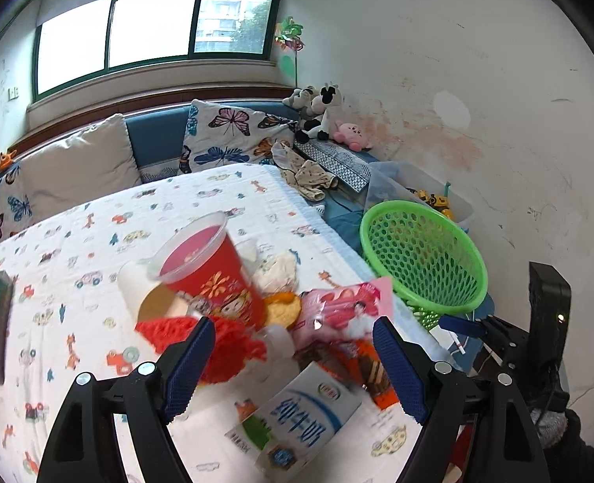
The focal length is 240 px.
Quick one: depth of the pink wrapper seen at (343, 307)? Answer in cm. 23.8 centimetres
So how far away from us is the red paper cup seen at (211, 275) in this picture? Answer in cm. 18.4 centimetres
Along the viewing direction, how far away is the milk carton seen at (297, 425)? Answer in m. 0.156 metres
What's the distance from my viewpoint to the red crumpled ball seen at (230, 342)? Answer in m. 0.145 metres
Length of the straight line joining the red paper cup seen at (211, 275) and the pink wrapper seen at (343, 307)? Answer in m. 0.135 metres
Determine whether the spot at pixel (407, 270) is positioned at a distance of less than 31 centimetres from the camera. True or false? false
